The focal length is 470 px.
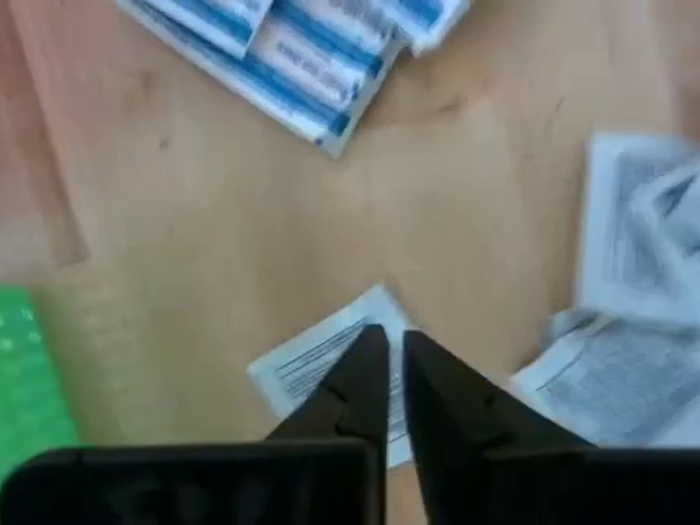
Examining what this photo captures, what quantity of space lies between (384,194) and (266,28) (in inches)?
2.23

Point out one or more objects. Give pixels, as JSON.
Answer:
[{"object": "white-grey sachet", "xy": [321, 363]}]

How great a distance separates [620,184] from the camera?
13.0 cm

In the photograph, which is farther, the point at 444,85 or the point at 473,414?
the point at 444,85

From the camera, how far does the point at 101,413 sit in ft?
0.495

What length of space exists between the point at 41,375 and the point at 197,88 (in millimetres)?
97

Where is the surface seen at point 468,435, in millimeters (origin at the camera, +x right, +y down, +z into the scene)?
(16, 23, 62)

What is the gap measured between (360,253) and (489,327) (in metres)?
0.044

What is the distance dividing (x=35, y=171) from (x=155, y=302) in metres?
0.056

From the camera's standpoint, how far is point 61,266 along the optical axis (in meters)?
0.149

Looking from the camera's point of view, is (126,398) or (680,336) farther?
(126,398)

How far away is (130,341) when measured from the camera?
0.488ft

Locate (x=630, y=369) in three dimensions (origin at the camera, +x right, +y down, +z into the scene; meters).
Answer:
(0.079, 0.030, 0.130)

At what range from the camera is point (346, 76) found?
131 millimetres

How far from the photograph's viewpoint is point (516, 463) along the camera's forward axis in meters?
0.049

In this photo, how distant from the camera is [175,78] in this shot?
0.143 m

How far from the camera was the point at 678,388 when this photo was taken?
0.426ft

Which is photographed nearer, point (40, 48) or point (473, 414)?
point (473, 414)
